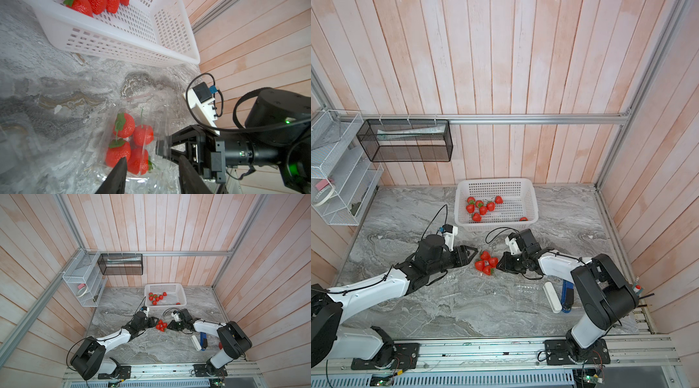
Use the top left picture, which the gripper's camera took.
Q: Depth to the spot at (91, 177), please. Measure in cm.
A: The spot at (91, 177) sits about 15.8 centimetres away.
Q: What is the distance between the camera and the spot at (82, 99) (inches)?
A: I'd estimate 6.9 inches.
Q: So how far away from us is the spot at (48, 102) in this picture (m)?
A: I'd estimate 0.146 metres.
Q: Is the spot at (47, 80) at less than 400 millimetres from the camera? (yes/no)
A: yes
